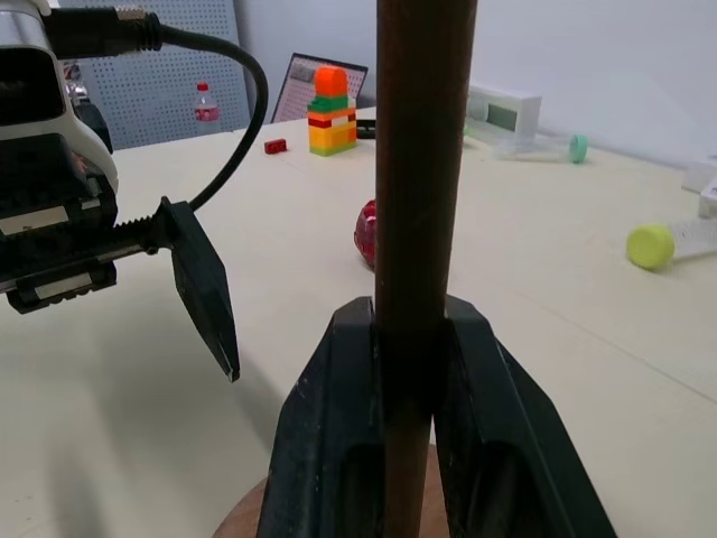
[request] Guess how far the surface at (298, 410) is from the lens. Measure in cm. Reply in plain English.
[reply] Estimated at 6.4 centimeters.
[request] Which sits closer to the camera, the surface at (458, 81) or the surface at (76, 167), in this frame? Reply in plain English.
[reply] The surface at (458, 81), it seems.
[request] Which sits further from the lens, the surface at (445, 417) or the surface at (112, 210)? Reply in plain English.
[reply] The surface at (112, 210), by depth.
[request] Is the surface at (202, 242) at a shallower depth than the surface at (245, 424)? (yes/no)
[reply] Yes.
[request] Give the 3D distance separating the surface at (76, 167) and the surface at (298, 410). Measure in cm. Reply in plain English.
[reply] roughly 14.4 centimeters
